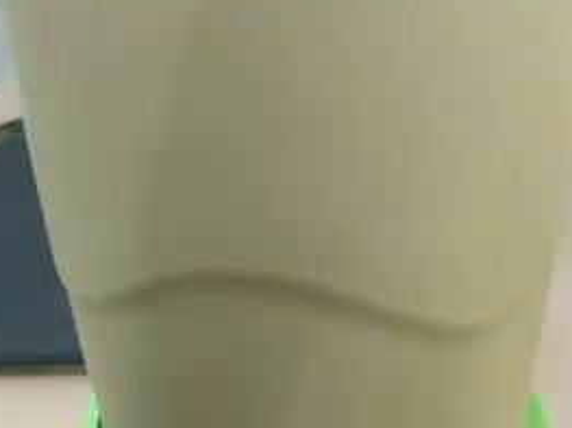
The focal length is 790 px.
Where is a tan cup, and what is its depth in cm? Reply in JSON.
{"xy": [305, 66], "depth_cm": 7.0}
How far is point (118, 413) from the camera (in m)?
0.10
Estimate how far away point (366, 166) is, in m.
0.07
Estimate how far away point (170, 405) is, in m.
0.09
